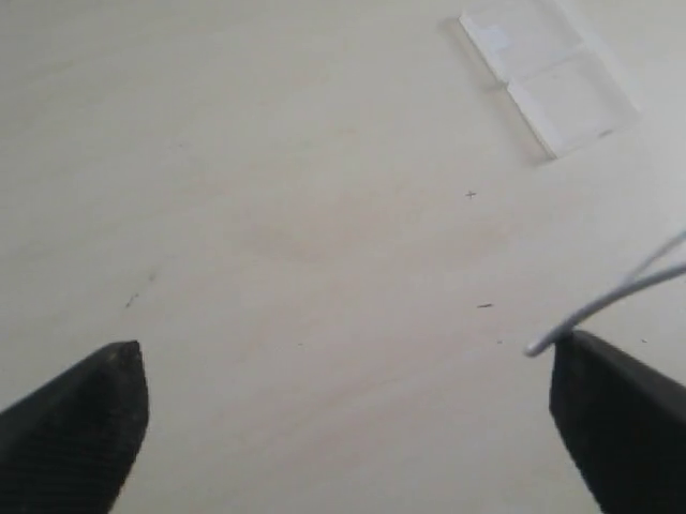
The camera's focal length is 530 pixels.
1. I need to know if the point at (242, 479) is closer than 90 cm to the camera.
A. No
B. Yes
B. Yes
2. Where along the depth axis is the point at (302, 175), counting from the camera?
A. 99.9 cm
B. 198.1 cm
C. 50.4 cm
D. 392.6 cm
C. 50.4 cm
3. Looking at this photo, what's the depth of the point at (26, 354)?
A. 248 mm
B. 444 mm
B. 444 mm
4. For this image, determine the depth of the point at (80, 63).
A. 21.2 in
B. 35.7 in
A. 21.2 in
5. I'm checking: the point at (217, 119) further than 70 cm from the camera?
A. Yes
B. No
B. No
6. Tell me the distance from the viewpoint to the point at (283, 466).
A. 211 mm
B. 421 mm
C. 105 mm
B. 421 mm
